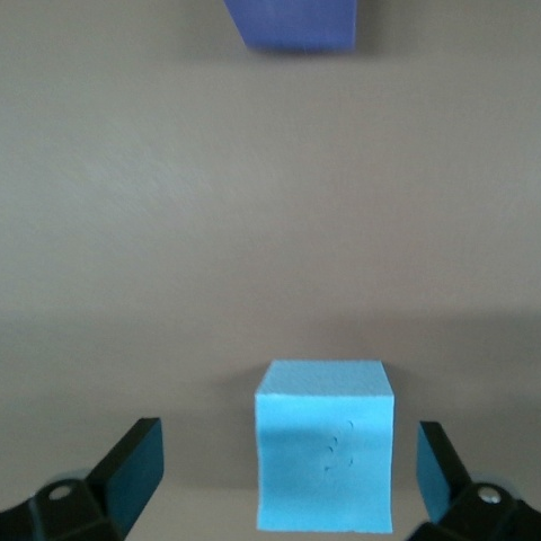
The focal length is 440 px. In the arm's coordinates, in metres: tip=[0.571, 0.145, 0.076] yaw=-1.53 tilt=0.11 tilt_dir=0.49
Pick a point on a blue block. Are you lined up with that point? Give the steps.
Blue block: at (324, 411)
Where the gripper would land: (299, 412)
Gap right in the image ≈ 0.011 m
Gap up in the image ≈ 0.000 m
Image right, in the arm's axes = (cos(yaw), sin(yaw)) = (cos(-1.53), sin(-1.53)) = (0.041, -0.999)
Image up, in the arm's axes = (-sin(yaw), cos(yaw)) = (0.999, 0.041)
Move = gap right · image right + gap up · image up = 0.011 · (0.041, -0.999) + 0.000 · (0.999, 0.041) = (0.000, -0.011) m
New position = tip + move = (0.571, 0.145) + (0.000, -0.011) = (0.571, 0.134) m
Distance to move = √(0.000² + (-0.011)²) = 0.011 m
Lined up (within 0.02 m)? 0.011 < 0.02, so yes
